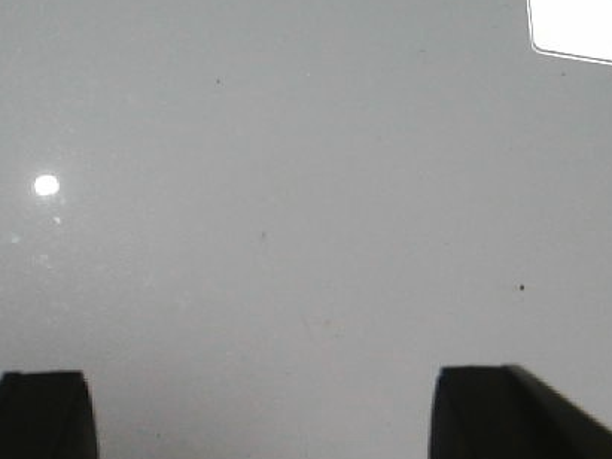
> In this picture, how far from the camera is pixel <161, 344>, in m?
about 0.377 m
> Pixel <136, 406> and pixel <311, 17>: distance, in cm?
about 29.1 cm
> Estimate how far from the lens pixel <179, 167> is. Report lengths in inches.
about 17.0 in
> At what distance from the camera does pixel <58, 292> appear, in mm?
about 381 mm
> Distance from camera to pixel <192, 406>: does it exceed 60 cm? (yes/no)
no
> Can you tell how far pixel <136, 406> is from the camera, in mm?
about 361 mm
